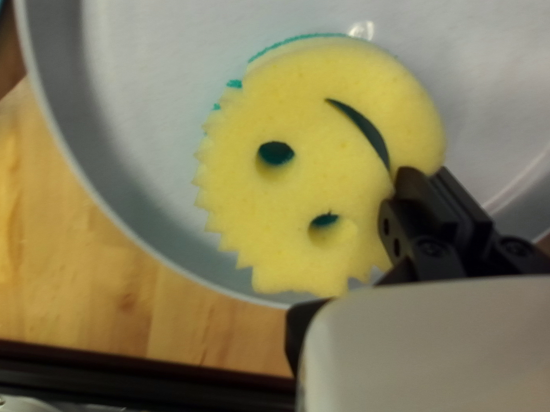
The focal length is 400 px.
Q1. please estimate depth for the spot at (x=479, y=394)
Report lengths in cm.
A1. Approx. 6.1 centimeters

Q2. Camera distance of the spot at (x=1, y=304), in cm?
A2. Approx. 21.9 centimeters

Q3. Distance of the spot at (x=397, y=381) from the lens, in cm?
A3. Approx. 6.4 centimeters

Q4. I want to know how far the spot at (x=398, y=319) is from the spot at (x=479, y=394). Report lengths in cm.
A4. Approx. 1.6 centimeters

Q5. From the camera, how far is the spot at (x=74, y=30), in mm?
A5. Approx. 156 millimeters

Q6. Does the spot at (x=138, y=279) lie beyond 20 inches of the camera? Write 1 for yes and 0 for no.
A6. 0

